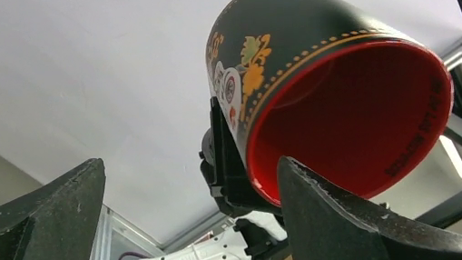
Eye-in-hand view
**Question:** How should I move, left or right, to get my gripper in line with the large red mug?
a) right
b) left
**Answer:** a) right

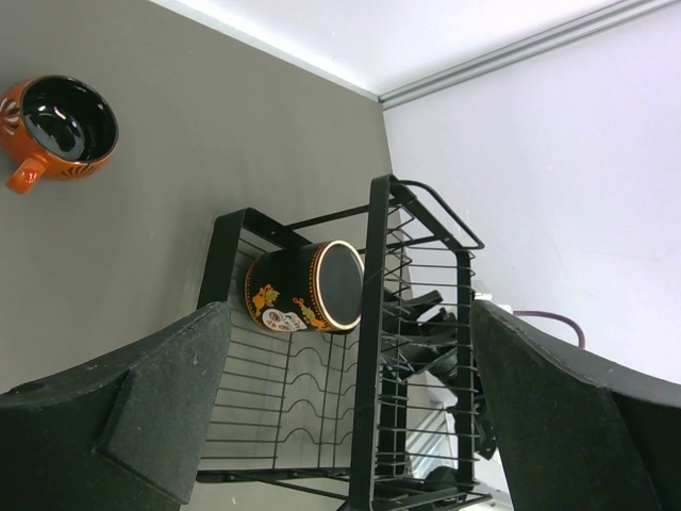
**Question:** How should I move, left or right, to get my gripper in line with the mug at <60, 127>?
a) left
b) right
**Answer:** a) left

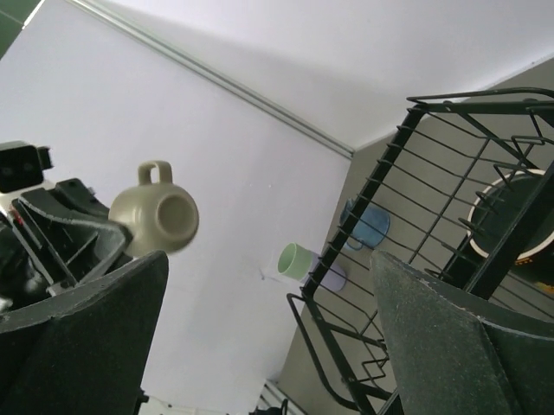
**Question:** How should I move, left or right, to get my gripper in line with the beige mug?
a) right
b) left
**Answer:** b) left

